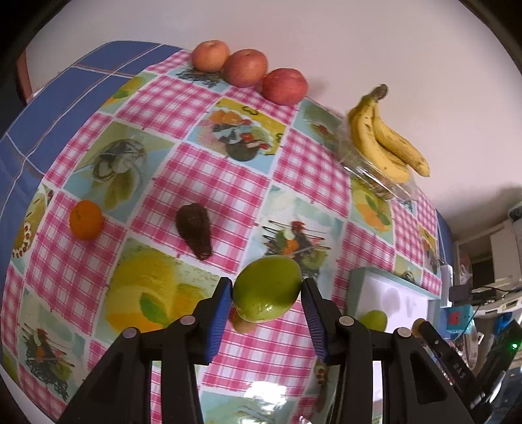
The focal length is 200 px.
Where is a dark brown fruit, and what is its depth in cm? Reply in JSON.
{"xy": [192, 222], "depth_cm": 17.2}
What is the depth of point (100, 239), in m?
0.156
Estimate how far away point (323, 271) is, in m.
0.240
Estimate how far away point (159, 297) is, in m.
0.166
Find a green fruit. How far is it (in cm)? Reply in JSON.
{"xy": [267, 287], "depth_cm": 10.7}
